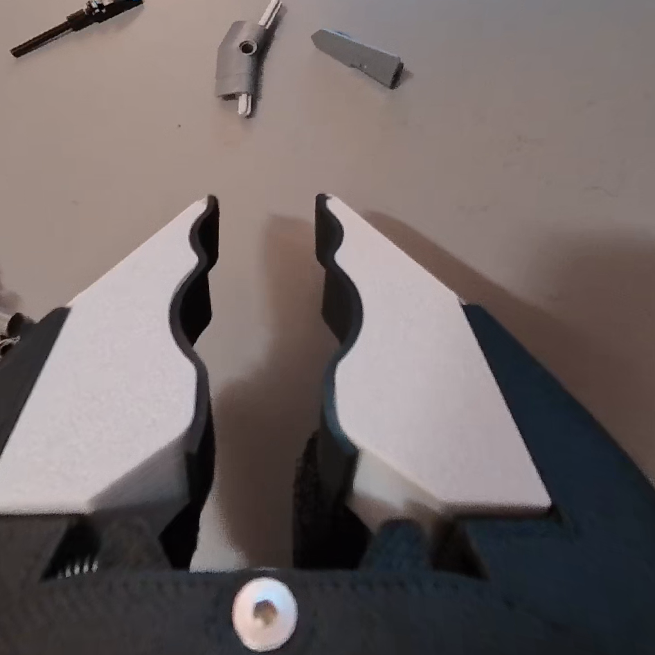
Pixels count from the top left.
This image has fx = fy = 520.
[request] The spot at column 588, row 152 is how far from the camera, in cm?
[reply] 19.0 centimetres.
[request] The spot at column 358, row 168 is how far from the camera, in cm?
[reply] 18.6 centimetres.
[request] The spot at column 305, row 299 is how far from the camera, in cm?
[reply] 17.7 centimetres.
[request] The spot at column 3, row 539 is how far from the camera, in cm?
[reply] 5.9 centimetres.
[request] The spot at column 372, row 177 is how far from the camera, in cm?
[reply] 18.6 centimetres.
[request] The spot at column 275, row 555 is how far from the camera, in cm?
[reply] 16.3 centimetres.
